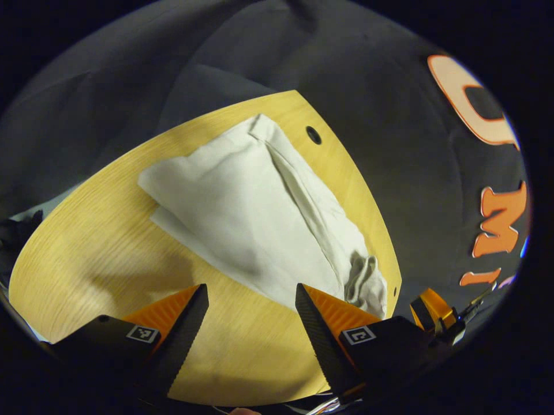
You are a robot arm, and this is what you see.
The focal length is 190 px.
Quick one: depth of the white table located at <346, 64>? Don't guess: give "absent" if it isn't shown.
absent

What's the depth of the point at <225, 231> in this frame?
0.188 metres

What distance is the point at <121, 173> from the camera at?
0.137 metres

Under 0.2 metres from the camera, the wooden table located at <103, 242>? (Y/N)
Don't guess: give "absent" if it isn't shown.
Y

